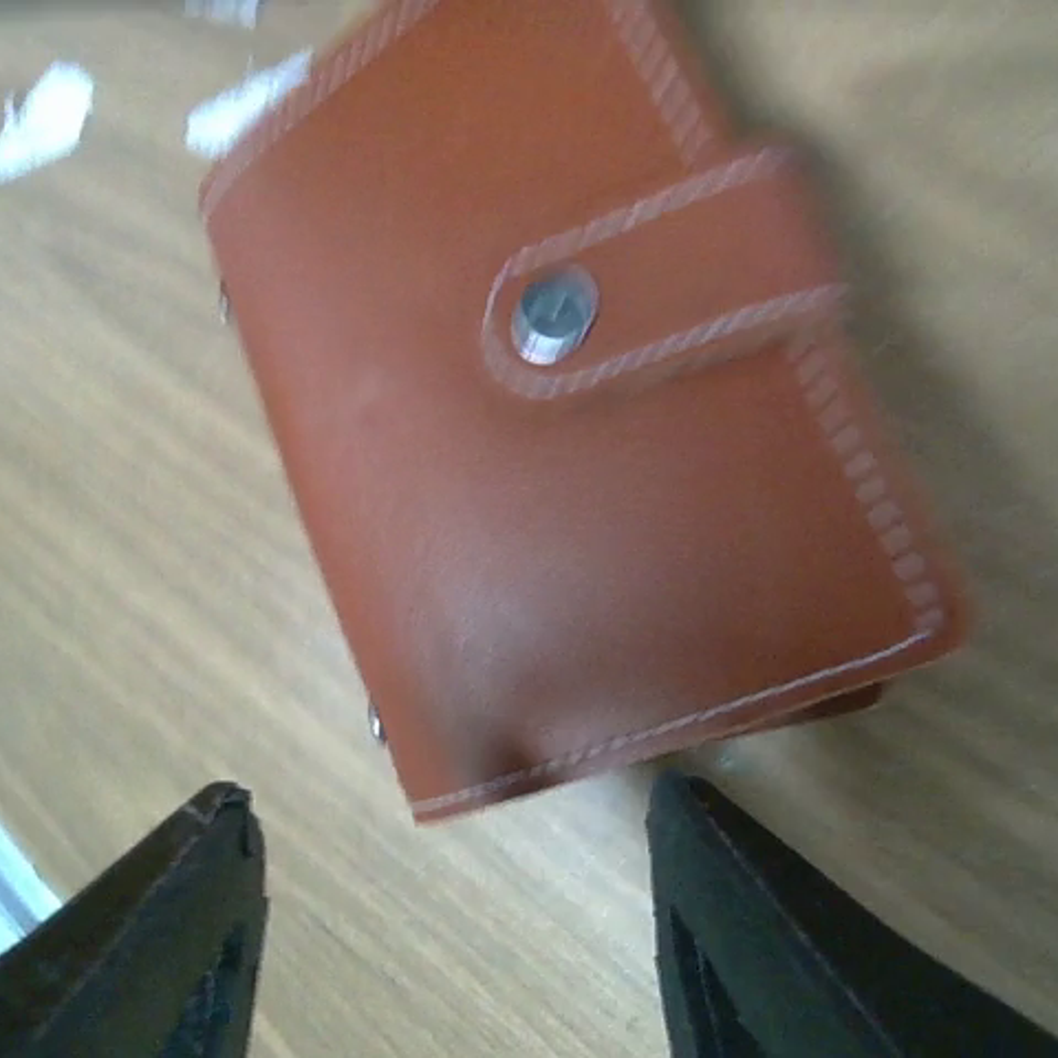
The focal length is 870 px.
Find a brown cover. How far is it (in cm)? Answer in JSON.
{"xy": [638, 549], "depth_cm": 10.0}
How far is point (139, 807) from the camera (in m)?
0.178
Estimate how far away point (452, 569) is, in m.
0.113
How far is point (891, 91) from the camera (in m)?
0.101
